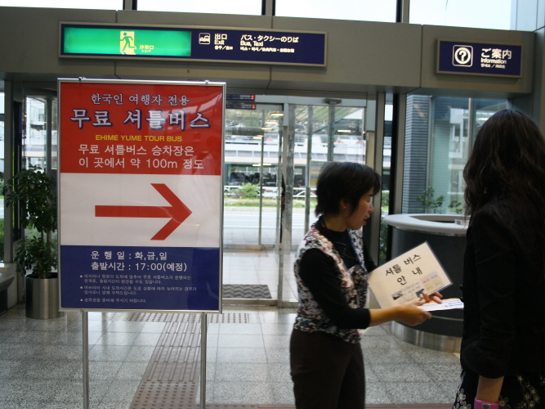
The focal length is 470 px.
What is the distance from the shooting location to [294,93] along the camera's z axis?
209 inches

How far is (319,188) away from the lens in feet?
5.83

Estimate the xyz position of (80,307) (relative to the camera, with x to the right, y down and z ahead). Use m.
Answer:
(-0.91, 0.49, 2.24)

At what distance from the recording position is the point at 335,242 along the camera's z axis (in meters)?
1.75

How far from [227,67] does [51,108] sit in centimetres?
221

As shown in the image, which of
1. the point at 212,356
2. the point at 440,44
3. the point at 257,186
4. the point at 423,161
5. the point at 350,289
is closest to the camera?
the point at 350,289

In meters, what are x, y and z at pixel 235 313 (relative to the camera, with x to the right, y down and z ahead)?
(-0.40, 1.20, 5.20)

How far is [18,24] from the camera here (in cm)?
452

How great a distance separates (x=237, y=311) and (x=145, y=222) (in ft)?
10.8

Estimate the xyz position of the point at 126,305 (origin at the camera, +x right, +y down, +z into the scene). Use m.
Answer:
(-0.69, 0.48, 2.23)

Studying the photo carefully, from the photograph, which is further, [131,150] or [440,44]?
[440,44]

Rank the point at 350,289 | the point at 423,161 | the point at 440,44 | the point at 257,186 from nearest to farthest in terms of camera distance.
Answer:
the point at 350,289
the point at 440,44
the point at 423,161
the point at 257,186

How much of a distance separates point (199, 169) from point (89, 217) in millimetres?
562

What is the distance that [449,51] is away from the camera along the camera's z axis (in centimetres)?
477

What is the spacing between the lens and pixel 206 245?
222 centimetres

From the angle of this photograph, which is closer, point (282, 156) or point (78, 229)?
point (78, 229)

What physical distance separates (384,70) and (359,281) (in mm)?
3529

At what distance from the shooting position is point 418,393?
10.9 ft

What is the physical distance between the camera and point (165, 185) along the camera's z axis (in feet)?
7.16

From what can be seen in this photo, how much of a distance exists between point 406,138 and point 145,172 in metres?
4.14

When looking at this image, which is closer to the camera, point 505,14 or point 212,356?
point 212,356

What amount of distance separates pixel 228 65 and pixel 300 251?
337cm

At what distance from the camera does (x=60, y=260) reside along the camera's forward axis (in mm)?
2212
